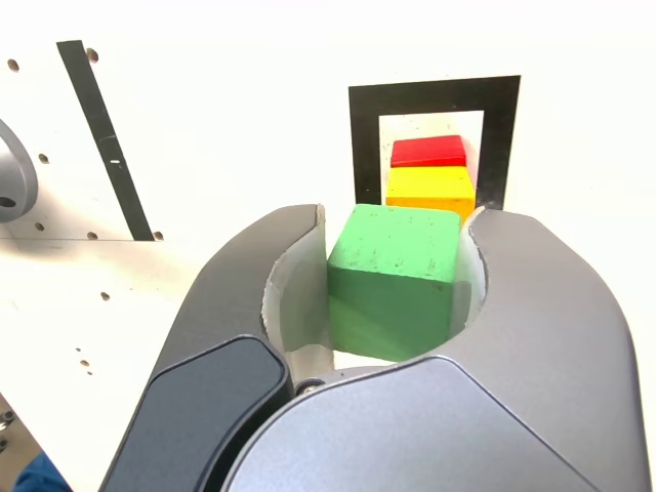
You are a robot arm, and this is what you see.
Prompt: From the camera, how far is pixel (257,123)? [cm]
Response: 26.5 centimetres or so.

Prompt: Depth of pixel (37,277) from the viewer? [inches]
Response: It's roughly 15.1 inches from the lens.

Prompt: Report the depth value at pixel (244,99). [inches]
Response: That's 10.2 inches.

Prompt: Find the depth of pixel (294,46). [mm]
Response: Its depth is about 236 millimetres.

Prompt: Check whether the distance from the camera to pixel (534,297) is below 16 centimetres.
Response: yep

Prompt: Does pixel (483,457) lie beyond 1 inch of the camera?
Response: yep

